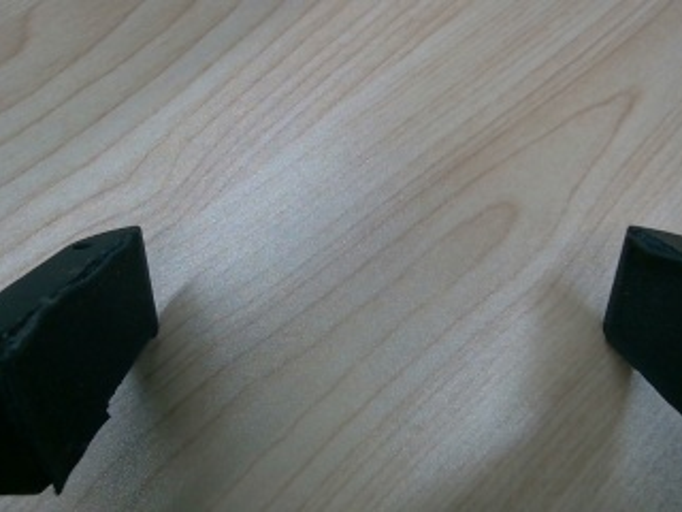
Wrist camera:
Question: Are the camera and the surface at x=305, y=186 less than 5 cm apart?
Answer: No

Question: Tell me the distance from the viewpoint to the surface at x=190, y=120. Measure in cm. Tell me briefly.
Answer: Approximately 11.7 cm.

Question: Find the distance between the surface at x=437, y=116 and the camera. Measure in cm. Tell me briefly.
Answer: Around 11.7 cm.

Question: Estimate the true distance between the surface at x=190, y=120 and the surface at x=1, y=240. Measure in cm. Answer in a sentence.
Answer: They're about 5.1 cm apart.

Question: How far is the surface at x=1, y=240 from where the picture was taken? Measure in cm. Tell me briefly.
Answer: 10.6 cm.

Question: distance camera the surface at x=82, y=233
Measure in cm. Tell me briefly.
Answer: Estimated at 10.6 cm.

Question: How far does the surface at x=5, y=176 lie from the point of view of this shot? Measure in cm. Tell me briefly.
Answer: Roughly 11.1 cm.

